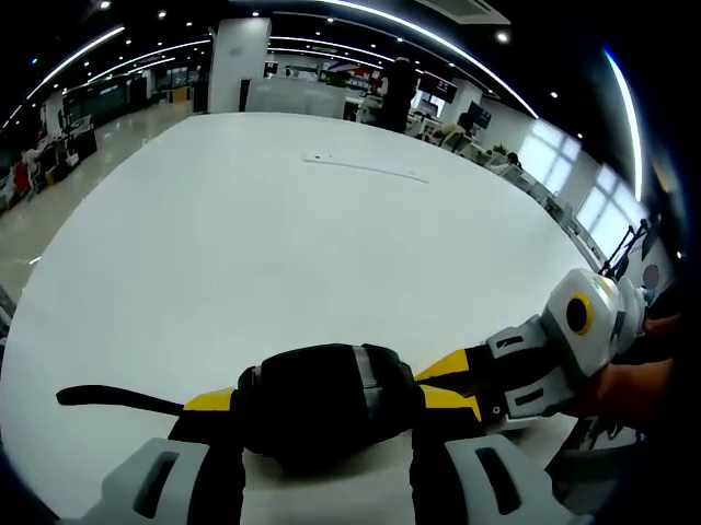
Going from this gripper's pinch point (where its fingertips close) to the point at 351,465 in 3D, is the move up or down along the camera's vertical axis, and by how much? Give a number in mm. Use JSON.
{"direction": "down", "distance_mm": 63}

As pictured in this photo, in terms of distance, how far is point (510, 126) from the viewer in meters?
3.47

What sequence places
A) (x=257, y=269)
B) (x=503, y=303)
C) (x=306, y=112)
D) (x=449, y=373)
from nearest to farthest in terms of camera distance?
1. (x=449, y=373)
2. (x=257, y=269)
3. (x=503, y=303)
4. (x=306, y=112)

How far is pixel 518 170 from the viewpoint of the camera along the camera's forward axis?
2.54m

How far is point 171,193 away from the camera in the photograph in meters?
0.26

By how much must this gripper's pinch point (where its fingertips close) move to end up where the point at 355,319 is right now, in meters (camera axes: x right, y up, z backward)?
(0.011, 0.023, -0.078)

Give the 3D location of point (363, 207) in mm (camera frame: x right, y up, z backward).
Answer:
(36, 102, -323)

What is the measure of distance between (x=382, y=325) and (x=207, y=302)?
0.492 ft

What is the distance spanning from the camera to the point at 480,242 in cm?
35.7

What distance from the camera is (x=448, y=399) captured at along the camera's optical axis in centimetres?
8.0

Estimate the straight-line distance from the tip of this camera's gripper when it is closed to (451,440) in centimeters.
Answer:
6.8

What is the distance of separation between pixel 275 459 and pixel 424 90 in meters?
3.87

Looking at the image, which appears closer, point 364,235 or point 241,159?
point 364,235

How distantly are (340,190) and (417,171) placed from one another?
0.31 metres

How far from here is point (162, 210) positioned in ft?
0.75

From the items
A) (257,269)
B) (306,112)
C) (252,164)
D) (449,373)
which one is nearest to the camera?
(449,373)

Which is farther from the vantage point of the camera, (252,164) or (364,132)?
(364,132)

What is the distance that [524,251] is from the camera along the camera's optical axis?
0.41 m

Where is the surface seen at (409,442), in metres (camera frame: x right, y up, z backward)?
(0.051, -0.118, -0.131)

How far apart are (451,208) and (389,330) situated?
0.35 metres

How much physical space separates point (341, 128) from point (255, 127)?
0.31 m

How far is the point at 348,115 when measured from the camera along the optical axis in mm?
2999

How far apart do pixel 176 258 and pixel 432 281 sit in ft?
0.90

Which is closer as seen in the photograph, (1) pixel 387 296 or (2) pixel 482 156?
(1) pixel 387 296

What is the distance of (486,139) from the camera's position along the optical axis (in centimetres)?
397.6

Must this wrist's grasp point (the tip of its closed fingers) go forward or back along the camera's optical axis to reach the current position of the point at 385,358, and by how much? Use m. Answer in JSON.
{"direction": "back", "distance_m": 0.028}

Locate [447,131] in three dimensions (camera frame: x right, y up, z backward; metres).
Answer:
(1.458, 1.958, -2.398)
